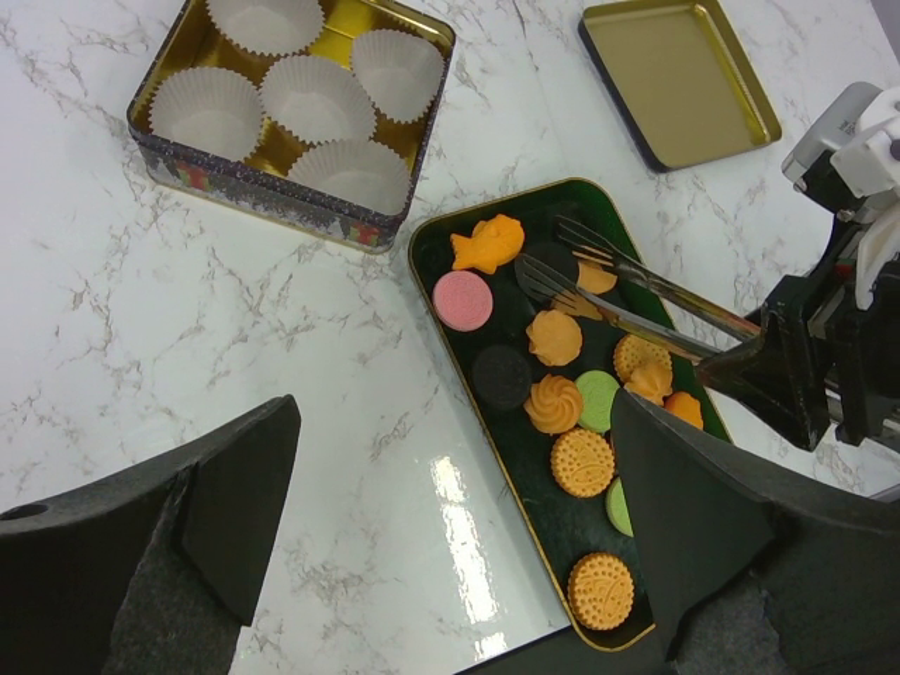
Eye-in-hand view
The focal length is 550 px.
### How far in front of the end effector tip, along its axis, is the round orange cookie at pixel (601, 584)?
2.6 centimeters

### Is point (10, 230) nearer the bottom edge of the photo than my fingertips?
no

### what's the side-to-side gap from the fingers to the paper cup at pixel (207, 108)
16.2 centimeters left

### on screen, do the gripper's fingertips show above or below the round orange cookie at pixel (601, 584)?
above

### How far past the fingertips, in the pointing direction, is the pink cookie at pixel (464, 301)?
19.1 centimeters

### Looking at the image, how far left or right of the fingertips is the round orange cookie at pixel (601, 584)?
9.8 centimeters right

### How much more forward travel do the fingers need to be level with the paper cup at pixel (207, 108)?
26.3 centimeters

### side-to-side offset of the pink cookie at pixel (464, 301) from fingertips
0.7 centimeters right

